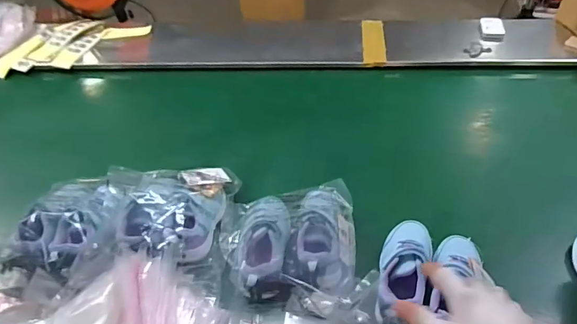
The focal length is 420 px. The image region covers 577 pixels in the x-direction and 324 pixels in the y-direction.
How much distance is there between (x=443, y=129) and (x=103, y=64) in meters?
0.90

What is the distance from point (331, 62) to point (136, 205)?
625 millimetres

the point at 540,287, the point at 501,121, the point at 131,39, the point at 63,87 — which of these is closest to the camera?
the point at 540,287

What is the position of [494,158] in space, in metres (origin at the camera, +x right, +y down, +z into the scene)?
(0.515, -0.008, 1.010)

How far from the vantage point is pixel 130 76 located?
3.819 feet

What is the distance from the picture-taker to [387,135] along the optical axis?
1074 mm

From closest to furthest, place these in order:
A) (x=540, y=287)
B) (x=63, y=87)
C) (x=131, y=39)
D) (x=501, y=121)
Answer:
(x=540, y=287)
(x=501, y=121)
(x=63, y=87)
(x=131, y=39)

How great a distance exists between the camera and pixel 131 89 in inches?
45.03

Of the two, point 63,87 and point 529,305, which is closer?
point 529,305

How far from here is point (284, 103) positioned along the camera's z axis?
108.4 cm

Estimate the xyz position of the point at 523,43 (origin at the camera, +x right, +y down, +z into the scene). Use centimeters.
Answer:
(61.3, -30.5, 107.5)

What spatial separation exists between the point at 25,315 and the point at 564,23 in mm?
1322

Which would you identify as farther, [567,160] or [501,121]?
[501,121]

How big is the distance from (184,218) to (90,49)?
76.0 centimetres

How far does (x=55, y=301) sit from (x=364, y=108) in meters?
0.80

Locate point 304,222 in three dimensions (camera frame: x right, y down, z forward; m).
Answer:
(0.027, 0.094, 0.635)

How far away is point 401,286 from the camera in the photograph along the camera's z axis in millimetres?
565

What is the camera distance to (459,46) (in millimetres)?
1082

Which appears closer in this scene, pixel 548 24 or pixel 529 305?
pixel 529 305

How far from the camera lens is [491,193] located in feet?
3.28

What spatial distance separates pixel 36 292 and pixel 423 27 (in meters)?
1.07

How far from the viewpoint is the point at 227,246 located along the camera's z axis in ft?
2.21

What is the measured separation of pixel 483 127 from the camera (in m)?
1.03
